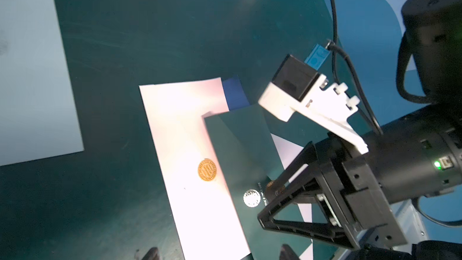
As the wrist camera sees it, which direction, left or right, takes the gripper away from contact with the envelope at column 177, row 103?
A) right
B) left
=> A
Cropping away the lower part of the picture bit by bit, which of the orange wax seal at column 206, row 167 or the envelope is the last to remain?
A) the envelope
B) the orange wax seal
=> A
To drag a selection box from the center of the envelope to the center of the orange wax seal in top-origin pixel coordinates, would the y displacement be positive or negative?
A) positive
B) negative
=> A
